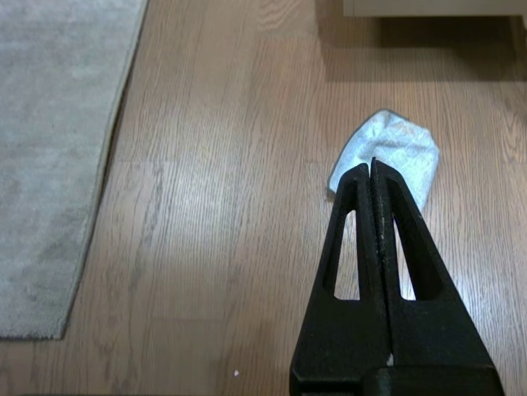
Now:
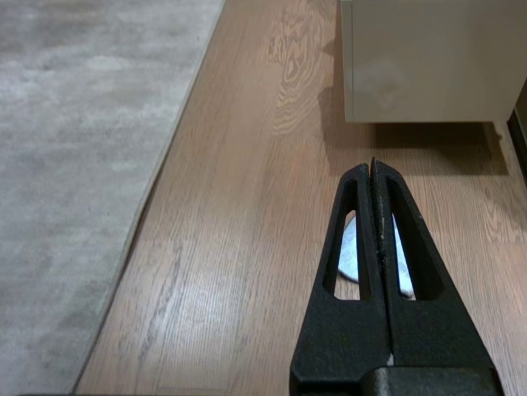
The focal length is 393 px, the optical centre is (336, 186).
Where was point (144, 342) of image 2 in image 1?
[133, 273]
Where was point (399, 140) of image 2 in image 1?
[407, 37]
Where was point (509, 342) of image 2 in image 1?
[517, 272]
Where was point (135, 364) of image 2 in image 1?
[126, 295]
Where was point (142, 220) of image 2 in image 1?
[115, 137]
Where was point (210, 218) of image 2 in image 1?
[192, 134]
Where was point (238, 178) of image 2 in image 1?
[220, 86]
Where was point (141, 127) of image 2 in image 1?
[100, 21]
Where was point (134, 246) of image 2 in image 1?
[109, 167]
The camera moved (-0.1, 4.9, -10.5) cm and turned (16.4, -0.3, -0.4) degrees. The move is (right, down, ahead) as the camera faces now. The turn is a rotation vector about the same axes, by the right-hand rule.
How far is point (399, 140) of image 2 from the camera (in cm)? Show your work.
Same point in image 1: (407, 37)
Lens distortion: small
Without the rotation = (407, 37) rotated by (-16.4, 0.3, 0.4) degrees = (405, 156)
Shift in y = 156 - 140 = 16 px
Pixels from centre = 156 - 186 = -30 px
Depth = (focal length · move down - pixels from centre · move ahead) / shift = (393 · 4.9 - (-30) · (-10.5)) / 16 = (1925.7 - 315) / 16 = 1610.7 / 16 = 100.7 cm
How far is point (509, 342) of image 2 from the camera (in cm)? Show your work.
Same point in image 1: (517, 272)
Lens distortion: small
Without the rotation = (517, 272) rotated by (-16.4, 0.3, 0.4) degrees = (539, 403)
Shift in y = 403 - 342 = 61 px
Pixels from centre = 403 - 186 = 217 px
Depth = (focal length · move down - pixels from centre · move ahead) / shift = (393 · 4.9 - 217 · (-10.5)) / 61 = (1925.7 - (-2278.5)) / 61 = 4204.2 / 61 = 68.9 cm
